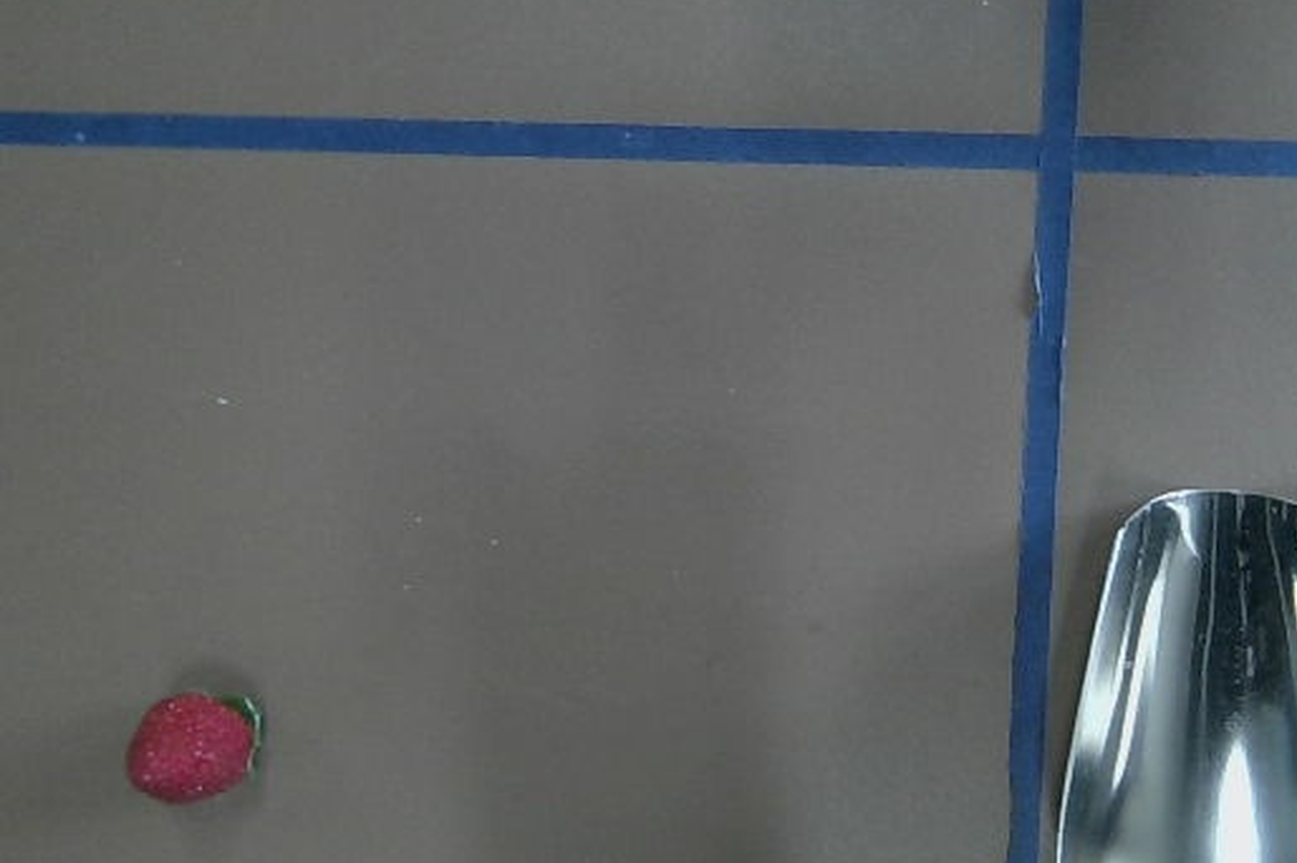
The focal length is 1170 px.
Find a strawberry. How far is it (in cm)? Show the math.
Position in the image: (193, 745)
Endpoints: (194, 692), (194, 801)
Apparent span = 801 − 692 = 109 px
Physical span ≈ 3.1 cm
Distance from the camera = focal length × physical span ÷ apparent span = 1170 × 3.1 ÷ 109 = 33.3 cm
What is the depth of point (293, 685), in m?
0.349
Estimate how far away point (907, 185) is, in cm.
33.5
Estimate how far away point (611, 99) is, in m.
0.338
